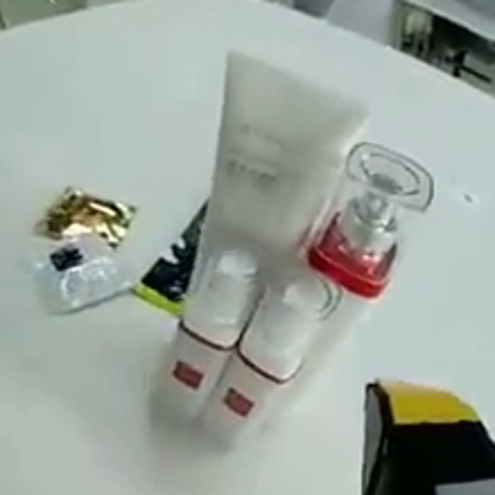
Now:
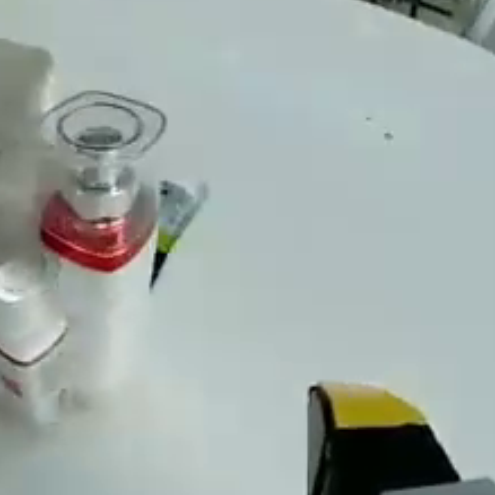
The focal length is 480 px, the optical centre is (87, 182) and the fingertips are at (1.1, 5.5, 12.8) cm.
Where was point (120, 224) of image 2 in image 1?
[378, 259]
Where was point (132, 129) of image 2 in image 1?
[410, 183]
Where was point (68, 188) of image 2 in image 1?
[347, 223]
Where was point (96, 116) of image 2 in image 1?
[381, 165]
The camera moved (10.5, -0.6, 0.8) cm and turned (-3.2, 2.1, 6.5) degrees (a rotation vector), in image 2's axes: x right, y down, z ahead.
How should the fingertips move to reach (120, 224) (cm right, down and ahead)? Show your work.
In image 1: (378, 259)
Lens distortion: too large to triangulate
Depth ≈ 16.7 cm
Right of the camera = (x - centre x) * depth / focal length = (120 - 87) * 16.7 / 480 = 1.1 cm
Down from the camera = (y - centre y) * depth / focal length = (224 - 182) * 16.7 / 480 = 1.5 cm
From the fingertips = (right, down, depth) - fingertips = (1.1, 1.5, 16.7) - (1.1, 5.5, 12.8) = (0.0, -4.0, 3.9) cm
Would the fingertips close on that exact spot? no
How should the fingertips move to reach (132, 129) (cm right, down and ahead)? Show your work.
In image 1: (410, 183)
Lens distortion: too large to triangulate
Depth ≈ 15.3 cm
Right of the camera = (x - centre x) * depth / focal length = (132 - 87) * 15.3 / 480 = 1.4 cm
Down from the camera = (y - centre y) * depth / focal length = (129 - 182) * 15.3 / 480 = -1.7 cm
From the fingertips = (right, down, depth) - fingertips = (1.4, -1.7, 15.3) - (1.1, 5.5, 12.8) = (0.3, -7.2, 2.5) cm
Would the fingertips close on that exact spot? no
